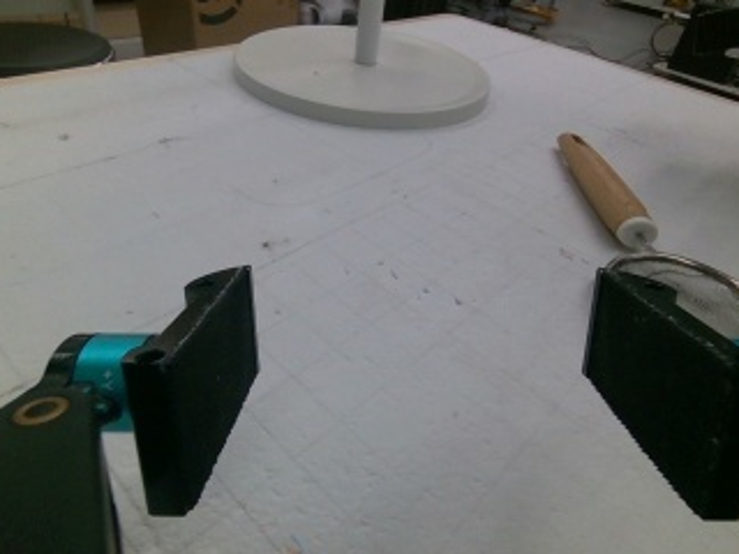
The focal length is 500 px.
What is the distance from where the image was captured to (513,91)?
43.9cm

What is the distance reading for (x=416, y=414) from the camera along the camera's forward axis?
170 mm

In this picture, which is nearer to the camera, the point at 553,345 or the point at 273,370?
the point at 273,370

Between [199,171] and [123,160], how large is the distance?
0.139 ft

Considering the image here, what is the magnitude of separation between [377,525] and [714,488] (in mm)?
93

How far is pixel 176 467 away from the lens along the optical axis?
0.070m

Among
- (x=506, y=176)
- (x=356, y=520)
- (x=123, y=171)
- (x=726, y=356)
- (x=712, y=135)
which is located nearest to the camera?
(x=726, y=356)

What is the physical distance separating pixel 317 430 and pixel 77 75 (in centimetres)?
33.9

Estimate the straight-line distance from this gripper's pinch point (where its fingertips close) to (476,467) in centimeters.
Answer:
7.2

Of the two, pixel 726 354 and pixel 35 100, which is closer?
pixel 726 354

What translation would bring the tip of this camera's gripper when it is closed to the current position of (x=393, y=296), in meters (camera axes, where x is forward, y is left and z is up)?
(0.101, 0.000, -0.001)

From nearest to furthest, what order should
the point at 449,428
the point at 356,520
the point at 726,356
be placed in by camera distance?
the point at 726,356
the point at 356,520
the point at 449,428

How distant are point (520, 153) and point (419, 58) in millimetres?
158

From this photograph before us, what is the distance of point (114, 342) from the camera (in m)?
0.078

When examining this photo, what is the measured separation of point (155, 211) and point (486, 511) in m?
0.195

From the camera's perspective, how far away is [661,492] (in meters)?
0.157

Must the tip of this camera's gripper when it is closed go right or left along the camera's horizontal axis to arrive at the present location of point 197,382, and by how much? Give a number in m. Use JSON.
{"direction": "left", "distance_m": 0.037}

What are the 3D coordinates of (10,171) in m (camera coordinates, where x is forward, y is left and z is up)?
(0.255, 0.183, 0.053)

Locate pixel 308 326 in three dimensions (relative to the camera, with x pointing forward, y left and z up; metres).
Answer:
(0.195, 0.024, -0.019)

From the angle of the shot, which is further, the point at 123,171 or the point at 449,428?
the point at 123,171

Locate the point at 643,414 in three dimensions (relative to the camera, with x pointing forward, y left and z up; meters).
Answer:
(0.085, -0.047, -0.024)

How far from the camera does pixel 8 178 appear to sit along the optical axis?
250 millimetres

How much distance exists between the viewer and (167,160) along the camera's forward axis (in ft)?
0.919

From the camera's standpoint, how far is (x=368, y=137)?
1.087ft

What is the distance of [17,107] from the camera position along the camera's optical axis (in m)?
0.310

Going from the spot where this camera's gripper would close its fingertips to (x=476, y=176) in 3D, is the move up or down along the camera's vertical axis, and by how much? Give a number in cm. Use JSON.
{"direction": "up", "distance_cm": 6.9}

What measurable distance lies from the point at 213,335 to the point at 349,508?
8.5cm
